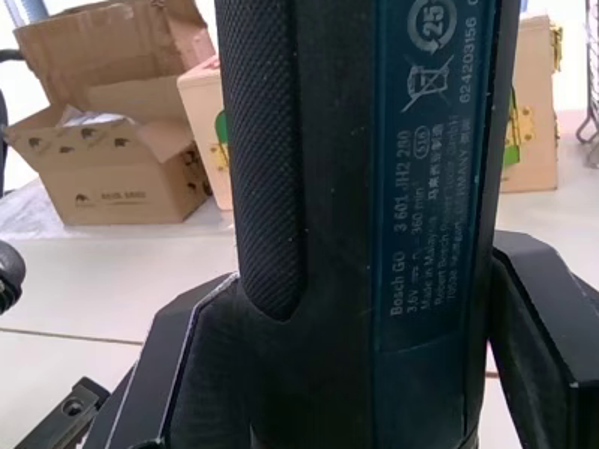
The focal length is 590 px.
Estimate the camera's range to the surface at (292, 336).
That's 77 millimeters.
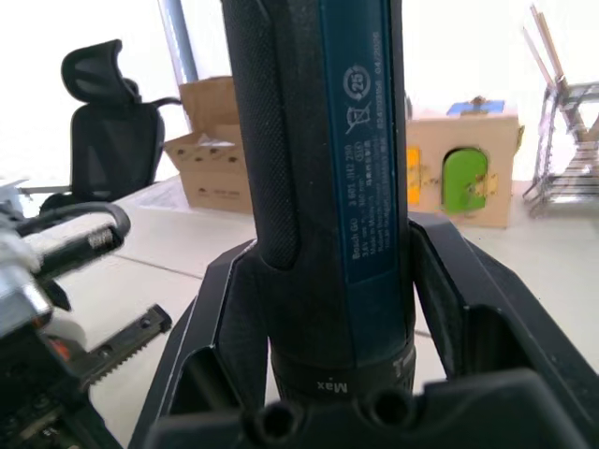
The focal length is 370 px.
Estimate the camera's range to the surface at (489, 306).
That's 60 millimeters.
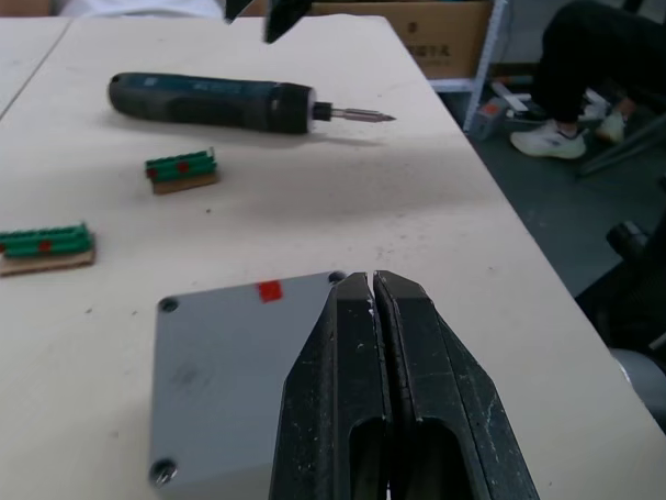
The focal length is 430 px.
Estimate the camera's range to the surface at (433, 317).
That's 73 millimeters.
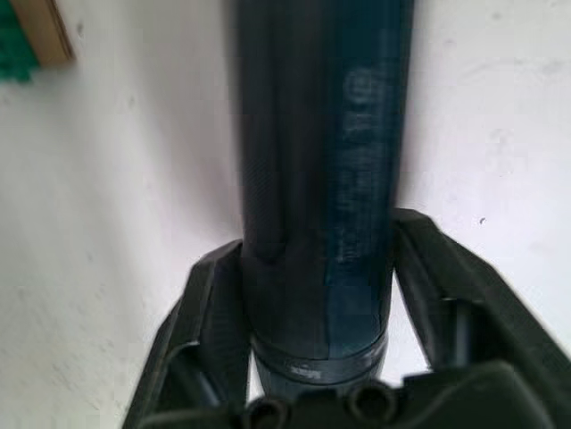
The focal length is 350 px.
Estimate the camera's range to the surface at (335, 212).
That's 71 millimeters.
